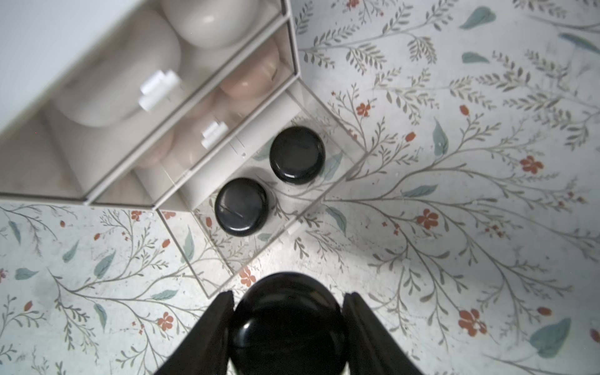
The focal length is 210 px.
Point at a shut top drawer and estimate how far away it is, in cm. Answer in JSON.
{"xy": [155, 89], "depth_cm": 9.0}
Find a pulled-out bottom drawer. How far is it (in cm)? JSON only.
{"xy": [338, 155], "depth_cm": 19.8}
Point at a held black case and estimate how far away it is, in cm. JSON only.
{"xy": [288, 324], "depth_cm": 8.2}
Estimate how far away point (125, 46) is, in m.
0.085
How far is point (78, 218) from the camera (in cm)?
23.1
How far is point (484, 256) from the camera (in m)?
0.166
